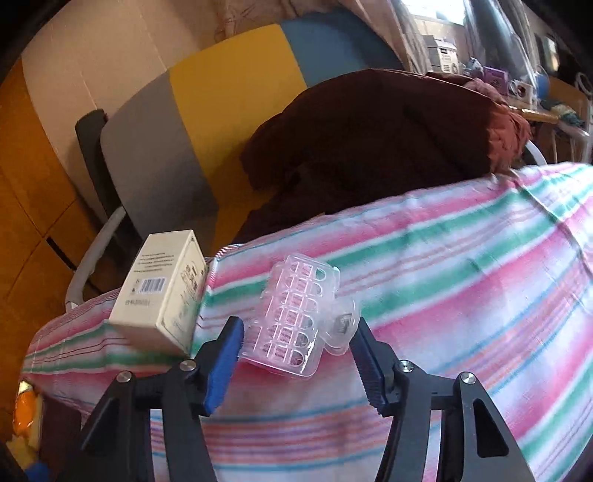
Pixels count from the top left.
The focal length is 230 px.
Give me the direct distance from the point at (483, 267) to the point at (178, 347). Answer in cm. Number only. 22.7
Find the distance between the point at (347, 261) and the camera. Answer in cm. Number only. 16.4
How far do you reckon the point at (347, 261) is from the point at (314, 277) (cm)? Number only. 4.2
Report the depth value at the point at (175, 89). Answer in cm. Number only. 47.9
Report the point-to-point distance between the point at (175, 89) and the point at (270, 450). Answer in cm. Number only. 81.6
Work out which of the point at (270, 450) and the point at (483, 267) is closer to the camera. point at (270, 450)
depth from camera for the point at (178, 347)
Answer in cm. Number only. 13.8
